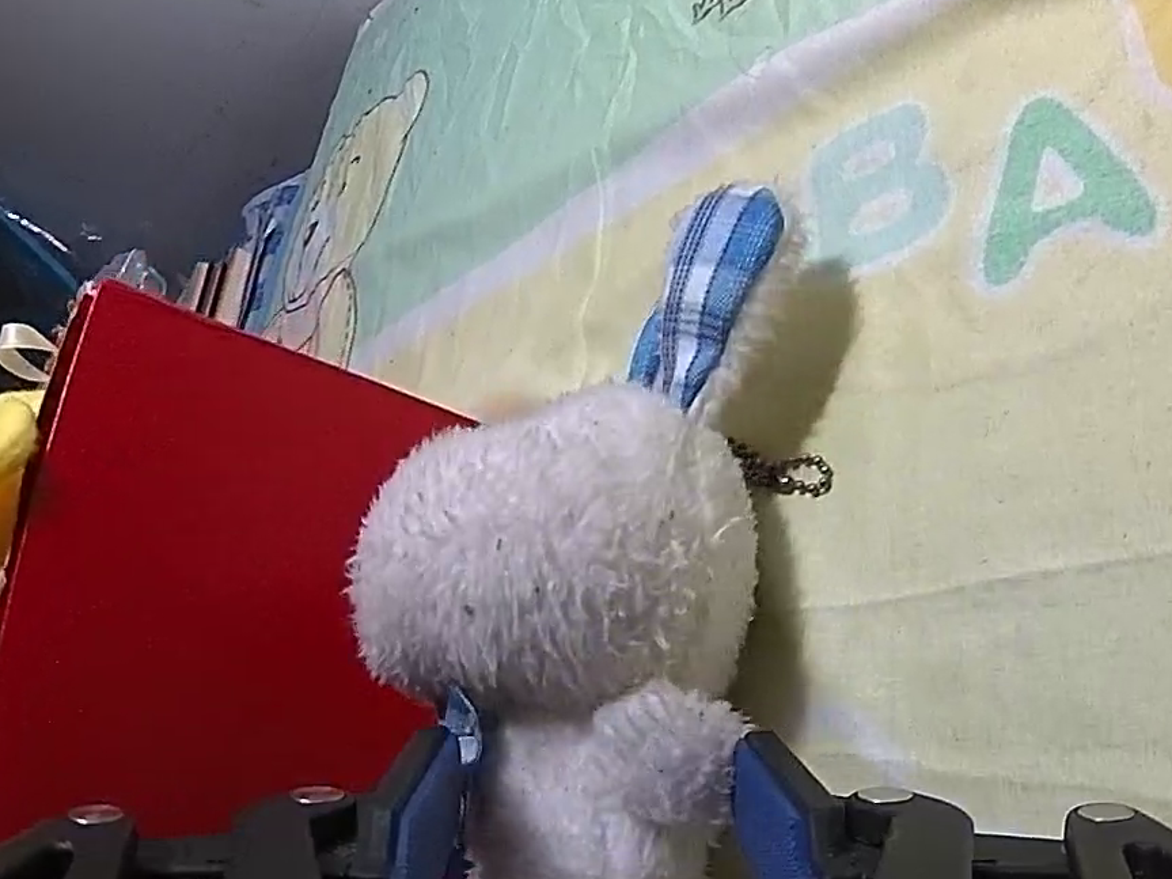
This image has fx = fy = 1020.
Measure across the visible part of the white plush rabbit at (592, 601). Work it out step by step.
Real size ≈ 6.1 cm
Edge pixels: (352, 575), (748, 619)
Size in pixels = √((748 - 352)² + (619 - 575)²) = 398 px
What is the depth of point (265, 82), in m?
0.700
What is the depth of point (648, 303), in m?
0.254
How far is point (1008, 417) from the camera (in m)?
0.160
